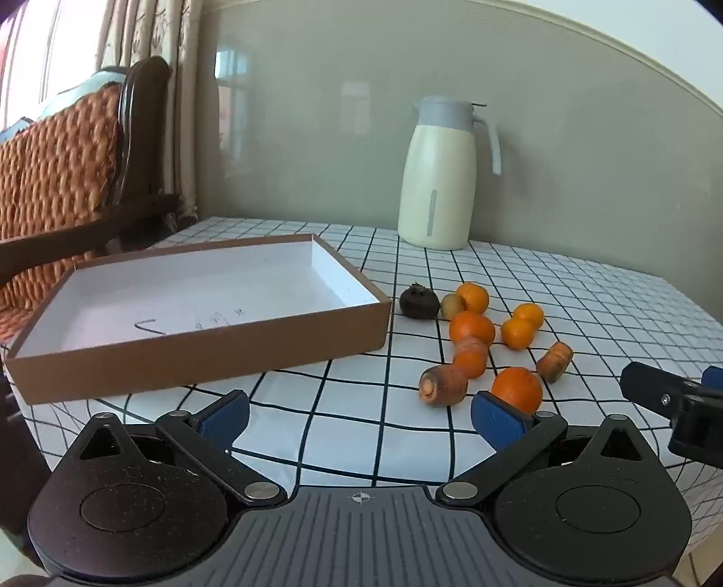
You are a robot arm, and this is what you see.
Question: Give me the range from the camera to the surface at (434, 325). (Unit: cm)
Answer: around 34.1 cm

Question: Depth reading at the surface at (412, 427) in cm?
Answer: around 21.4 cm

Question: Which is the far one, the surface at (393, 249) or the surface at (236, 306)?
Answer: the surface at (393, 249)

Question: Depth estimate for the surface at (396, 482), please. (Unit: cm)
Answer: around 17.5 cm

